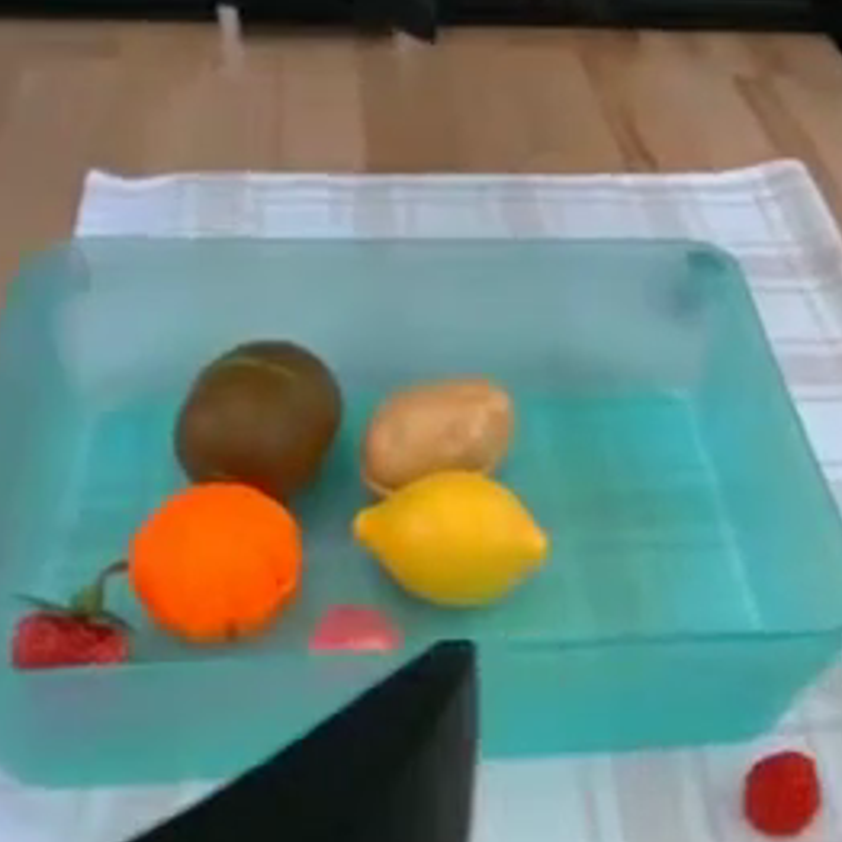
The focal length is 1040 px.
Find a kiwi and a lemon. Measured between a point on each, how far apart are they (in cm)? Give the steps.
Kiwi: pixel (255, 429), depth ~ 34.3 cm
Lemon: pixel (454, 541), depth ~ 32.7 cm
Gap in the image plane ~ 7.7 cm
Depth gap = 34.3 - 32.7 = 1.6 cm
Total distance = sqrt(gap in the image plane**2 + depth gap**2) = sqrt(7.7**2 + 1.6**2) = 7.9 cm
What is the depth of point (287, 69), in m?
0.620
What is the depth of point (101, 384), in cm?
39.3
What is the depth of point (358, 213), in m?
0.515
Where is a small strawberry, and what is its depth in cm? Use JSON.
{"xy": [69, 634], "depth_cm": 29.6}
